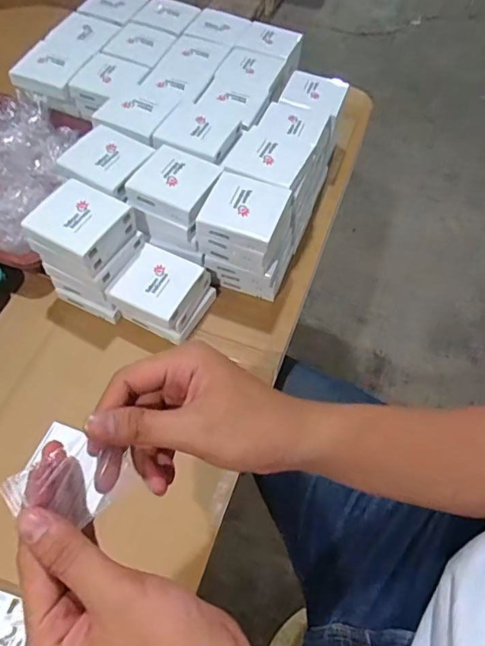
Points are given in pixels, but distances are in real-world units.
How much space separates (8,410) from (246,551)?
768 millimetres

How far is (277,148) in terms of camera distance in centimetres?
60.0

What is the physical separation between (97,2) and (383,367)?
114.5 centimetres

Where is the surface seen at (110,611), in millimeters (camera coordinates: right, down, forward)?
(-62, 135, 235)

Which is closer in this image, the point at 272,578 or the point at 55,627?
the point at 55,627

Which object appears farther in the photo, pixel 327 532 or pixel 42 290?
pixel 42 290

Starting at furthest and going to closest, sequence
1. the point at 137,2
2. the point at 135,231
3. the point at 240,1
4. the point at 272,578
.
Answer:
the point at 240,1
the point at 272,578
the point at 137,2
the point at 135,231

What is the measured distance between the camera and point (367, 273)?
1633 millimetres

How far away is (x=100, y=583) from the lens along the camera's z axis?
0.788 ft

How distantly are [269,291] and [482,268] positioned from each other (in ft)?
5.400

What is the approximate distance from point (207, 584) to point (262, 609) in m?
0.131

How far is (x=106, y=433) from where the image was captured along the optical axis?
0.944 ft

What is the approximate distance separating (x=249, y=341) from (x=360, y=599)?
0.973 feet

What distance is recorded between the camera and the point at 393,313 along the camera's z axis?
1540 mm

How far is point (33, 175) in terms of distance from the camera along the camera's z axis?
0.694 metres

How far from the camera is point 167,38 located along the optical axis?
74.7cm

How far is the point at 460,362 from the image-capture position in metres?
1.530

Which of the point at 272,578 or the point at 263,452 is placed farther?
the point at 272,578

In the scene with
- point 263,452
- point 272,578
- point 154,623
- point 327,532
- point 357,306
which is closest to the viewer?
point 154,623

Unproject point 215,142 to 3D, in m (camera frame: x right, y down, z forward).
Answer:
(-0.033, -0.223, 0.615)

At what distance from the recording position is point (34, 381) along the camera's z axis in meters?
0.577

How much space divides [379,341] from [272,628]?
0.818 metres

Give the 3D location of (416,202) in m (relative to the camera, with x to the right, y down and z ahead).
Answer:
(0.620, -0.428, 1.773)
